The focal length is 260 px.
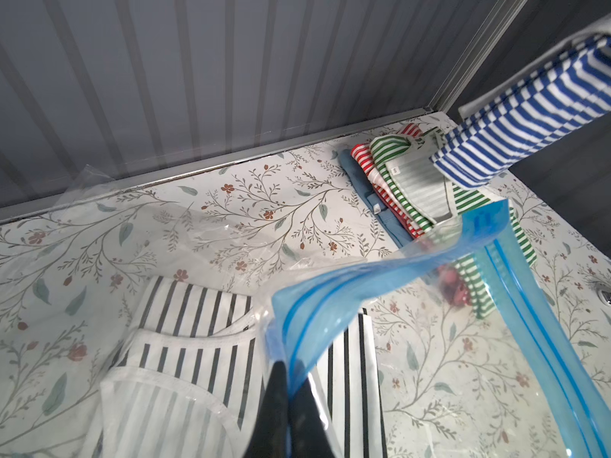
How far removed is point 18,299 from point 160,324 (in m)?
0.146

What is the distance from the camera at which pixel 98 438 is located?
20.9 centimetres

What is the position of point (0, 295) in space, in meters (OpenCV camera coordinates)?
(-0.317, 0.065, 0.244)

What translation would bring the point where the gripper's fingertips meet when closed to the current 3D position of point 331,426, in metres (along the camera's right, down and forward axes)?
(0.032, 0.140, 0.172)

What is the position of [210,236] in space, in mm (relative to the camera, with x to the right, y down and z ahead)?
(-130, 10, 340)

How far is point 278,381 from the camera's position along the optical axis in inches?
3.20

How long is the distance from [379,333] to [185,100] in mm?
389

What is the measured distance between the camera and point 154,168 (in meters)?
0.393

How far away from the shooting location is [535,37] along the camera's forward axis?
0.550 m

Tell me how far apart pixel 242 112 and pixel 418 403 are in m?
0.443

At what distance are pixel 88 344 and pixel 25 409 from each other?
60 mm

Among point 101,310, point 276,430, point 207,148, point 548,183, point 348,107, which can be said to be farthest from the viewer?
point 548,183

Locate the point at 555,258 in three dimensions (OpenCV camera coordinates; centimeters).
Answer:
(44.3, 4.8, 49.4)

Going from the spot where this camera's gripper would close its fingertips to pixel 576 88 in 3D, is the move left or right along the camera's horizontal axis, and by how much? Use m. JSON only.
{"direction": "right", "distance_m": 0.235}

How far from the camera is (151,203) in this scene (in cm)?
34.2

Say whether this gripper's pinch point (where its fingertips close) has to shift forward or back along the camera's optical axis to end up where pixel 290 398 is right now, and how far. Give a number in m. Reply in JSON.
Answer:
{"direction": "back", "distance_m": 0.020}

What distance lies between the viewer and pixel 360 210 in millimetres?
435

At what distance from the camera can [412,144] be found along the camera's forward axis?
1.331 feet

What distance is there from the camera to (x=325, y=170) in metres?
0.464

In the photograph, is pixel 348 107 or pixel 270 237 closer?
pixel 270 237

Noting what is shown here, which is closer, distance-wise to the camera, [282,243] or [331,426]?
[331,426]

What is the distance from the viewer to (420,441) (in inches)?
11.18

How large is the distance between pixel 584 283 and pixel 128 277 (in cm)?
71.2

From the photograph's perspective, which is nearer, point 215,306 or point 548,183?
point 215,306

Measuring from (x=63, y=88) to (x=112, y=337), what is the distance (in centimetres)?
25.7

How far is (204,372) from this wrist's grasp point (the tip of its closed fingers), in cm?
21.0

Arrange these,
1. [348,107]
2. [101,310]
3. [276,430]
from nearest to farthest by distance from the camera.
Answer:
[276,430] < [101,310] < [348,107]
